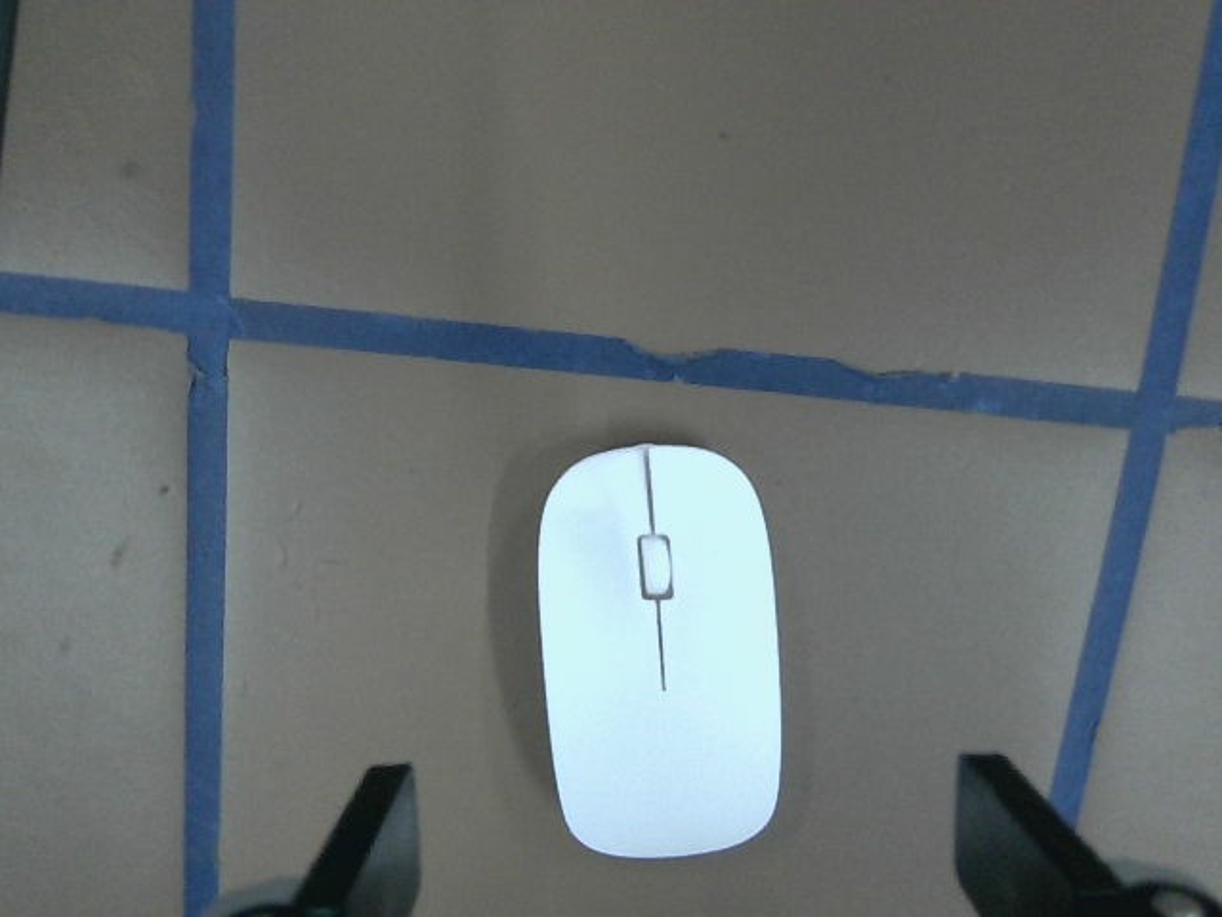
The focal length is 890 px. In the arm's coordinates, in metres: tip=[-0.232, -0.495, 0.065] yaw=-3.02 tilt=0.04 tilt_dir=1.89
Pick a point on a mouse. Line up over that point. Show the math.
Mouse: pixel (655, 554)
Spot straight below the gripper: (663, 667)
Error right in the image ≈ -0.002 m
Error up in the image ≈ 0.027 m
Image right, in the arm's axes = (cos(yaw), sin(yaw)) = (cos(-3.02), sin(-3.02)) = (-0.993, -0.121)
Image up, in the arm's axes = (-sin(yaw), cos(yaw)) = (0.121, -0.993)
Move = error right * image right + error up * image up = -0.002 * (-0.993, -0.121) + 0.027 * (0.121, -0.993) = (0.005, -0.027) m
Goal = tip + move = (-0.232, -0.495) + (0.005, -0.027) = (-0.227, -0.522) m
Distance to move = sqrt(0.005^2 + (-0.027)^2) = 0.027 m
Lined up already (within 0.02 m)? 0.027 >= 0.02, so no
